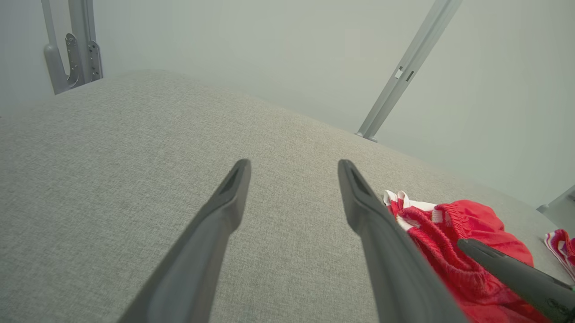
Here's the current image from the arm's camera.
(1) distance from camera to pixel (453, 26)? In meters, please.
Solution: About 0.563 meters.
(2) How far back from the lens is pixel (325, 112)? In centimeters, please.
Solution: That's 72.4 centimeters.
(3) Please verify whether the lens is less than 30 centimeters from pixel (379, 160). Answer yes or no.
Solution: No.
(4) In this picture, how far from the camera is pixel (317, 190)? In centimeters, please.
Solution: Close to 27.3 centimeters.
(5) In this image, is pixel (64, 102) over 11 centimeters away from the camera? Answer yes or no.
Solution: Yes.
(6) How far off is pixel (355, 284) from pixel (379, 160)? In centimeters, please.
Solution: Straight line: 24.3 centimeters.
